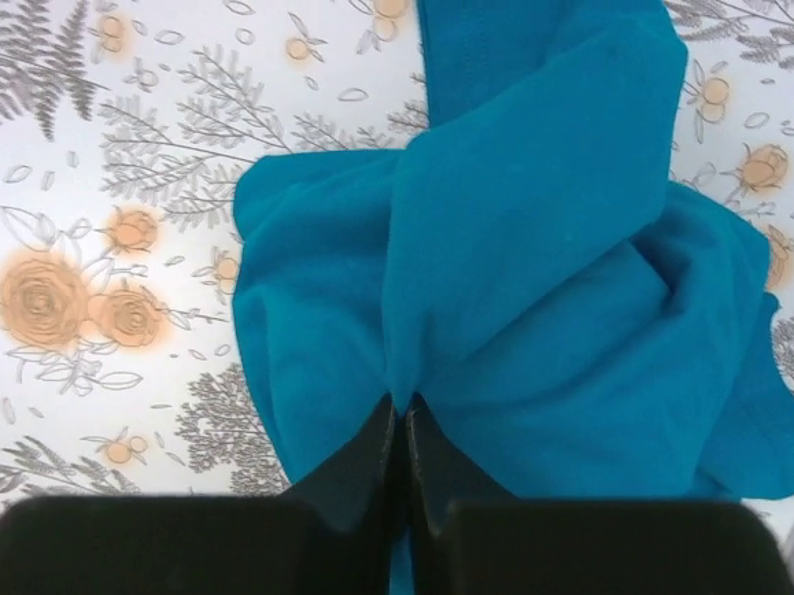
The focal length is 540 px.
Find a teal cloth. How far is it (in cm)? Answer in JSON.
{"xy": [513, 268], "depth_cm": 14.9}
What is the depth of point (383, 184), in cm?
19.0
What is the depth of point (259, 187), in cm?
22.3
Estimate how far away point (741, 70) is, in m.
0.219
